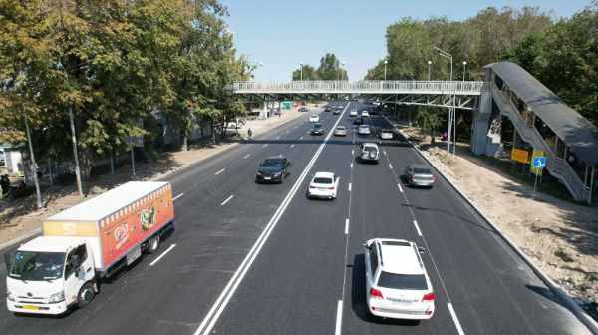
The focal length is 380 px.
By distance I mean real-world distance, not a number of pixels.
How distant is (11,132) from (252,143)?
106 feet

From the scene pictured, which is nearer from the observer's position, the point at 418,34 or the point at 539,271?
the point at 539,271

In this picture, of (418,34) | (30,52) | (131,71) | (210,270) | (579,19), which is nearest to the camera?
(210,270)

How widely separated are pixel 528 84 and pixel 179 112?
3210 centimetres

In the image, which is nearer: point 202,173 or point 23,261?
point 23,261

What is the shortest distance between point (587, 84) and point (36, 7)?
39.4 meters

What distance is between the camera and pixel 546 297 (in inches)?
456

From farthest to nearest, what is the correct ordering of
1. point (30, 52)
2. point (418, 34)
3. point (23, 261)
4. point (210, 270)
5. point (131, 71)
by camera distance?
point (418, 34)
point (131, 71)
point (30, 52)
point (210, 270)
point (23, 261)

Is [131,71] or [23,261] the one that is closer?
[23,261]

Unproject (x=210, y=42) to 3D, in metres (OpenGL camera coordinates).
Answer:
(-9.06, 12.85, -39.03)

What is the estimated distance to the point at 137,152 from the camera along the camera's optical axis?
35.7 meters

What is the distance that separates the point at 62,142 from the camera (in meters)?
23.8

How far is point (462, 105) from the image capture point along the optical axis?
133ft

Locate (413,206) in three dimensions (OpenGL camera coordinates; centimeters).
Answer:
(629, -217, -2095)

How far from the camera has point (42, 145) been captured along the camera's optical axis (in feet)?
77.9

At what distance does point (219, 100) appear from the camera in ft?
141

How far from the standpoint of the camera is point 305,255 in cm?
1418

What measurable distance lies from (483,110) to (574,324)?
3293cm

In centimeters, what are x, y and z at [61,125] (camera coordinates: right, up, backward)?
(-1459, 260, -2331)

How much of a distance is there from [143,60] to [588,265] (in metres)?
24.0

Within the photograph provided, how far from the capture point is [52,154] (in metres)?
23.5

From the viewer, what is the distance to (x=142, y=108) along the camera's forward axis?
26344mm

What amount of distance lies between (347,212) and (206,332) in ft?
37.3
